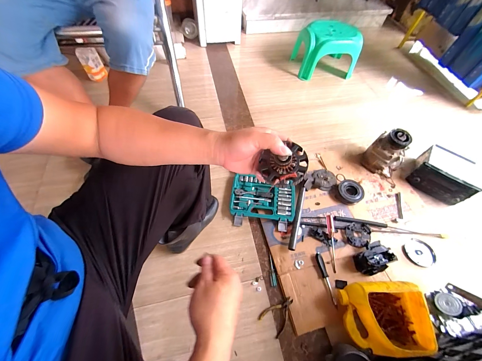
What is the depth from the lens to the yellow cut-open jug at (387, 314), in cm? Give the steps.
Opposite edges: (343, 320), (432, 321)
True size across the line of sight ~ 25.9 cm
Apparent size = sqrt((432 - 343)**2 + (321 - 320)**2) = 89 px
Focal length ~ 210 px
Distance from the camera = focal length * true size / apparent size = 210 * 25.9 / 89 = 61.1 cm
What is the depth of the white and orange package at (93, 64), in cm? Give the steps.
Opposite edges: (81, 47), (100, 81)
True size across the line of sight ~ 21.0 cm
Apparent size = sqrt((100 - 81)**2 + (81 - 47)**2) = 39 px
Distance from the camera = focal length * true size / apparent size = 210 * 21.0 / 39 = 113.1 cm
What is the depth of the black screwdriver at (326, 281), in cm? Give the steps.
Opposite edges: (317, 252), (336, 307)
True size across the line of sight ~ 19.1 cm
Apparent size = sqrt((336 - 317)**2 + (307 - 252)**2) = 58 px
Distance from the camera = focal length * true size / apparent size = 210 * 19.1 / 58 = 69.2 cm
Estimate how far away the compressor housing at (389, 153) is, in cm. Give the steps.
Opposite edges: (404, 129), (372, 172)
True size across the line of sight ~ 23.4 cm
Apparent size = sqrt((404 - 372)**2 + (172 - 129)**2) = 54 px
Distance from the camera = focal length * true size / apparent size = 210 * 23.4 / 54 = 91.0 cm
